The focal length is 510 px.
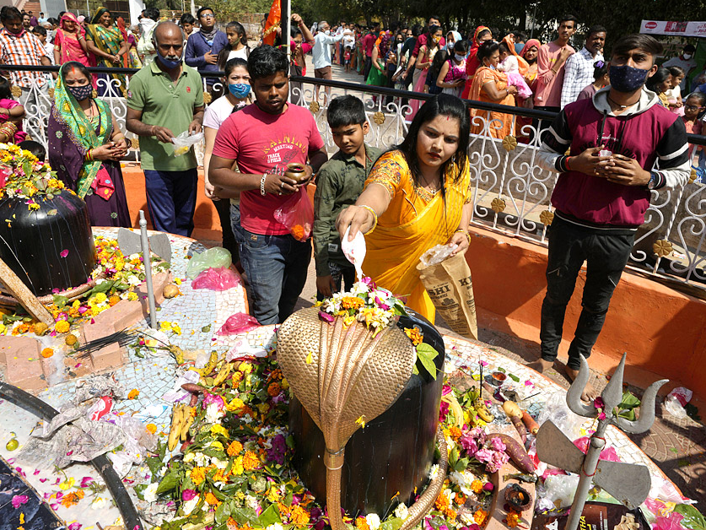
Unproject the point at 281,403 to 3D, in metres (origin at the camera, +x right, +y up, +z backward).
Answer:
(-0.31, -0.59, -2.18)

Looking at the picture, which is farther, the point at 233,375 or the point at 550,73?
the point at 550,73

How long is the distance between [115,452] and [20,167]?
6.51 feet

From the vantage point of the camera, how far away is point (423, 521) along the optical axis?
1.87m

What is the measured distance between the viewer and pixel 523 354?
433 centimetres

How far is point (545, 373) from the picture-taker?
394 centimetres

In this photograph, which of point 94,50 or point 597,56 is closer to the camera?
point 597,56

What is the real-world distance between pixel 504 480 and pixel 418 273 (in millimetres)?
1059

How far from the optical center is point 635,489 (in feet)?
4.70

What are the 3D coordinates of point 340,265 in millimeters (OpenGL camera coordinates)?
(-87, -1, -3492)

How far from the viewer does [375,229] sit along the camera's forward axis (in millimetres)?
2626

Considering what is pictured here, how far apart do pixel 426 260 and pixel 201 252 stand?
2146 mm

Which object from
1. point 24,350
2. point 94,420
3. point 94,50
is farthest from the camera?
point 94,50

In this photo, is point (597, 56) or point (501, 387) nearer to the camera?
point (501, 387)

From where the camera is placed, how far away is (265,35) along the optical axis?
24.9ft

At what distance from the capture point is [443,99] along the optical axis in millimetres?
2328

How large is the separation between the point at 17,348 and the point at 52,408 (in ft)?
3.12

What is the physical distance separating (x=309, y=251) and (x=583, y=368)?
2.48 meters

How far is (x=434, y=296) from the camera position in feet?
8.92

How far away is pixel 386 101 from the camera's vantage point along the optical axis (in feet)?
26.9

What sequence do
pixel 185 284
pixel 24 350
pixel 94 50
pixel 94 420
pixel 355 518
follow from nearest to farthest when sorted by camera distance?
pixel 355 518
pixel 94 420
pixel 24 350
pixel 185 284
pixel 94 50

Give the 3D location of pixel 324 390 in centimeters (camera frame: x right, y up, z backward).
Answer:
(-8, -35, -145)

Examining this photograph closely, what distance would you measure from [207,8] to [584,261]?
22.8ft
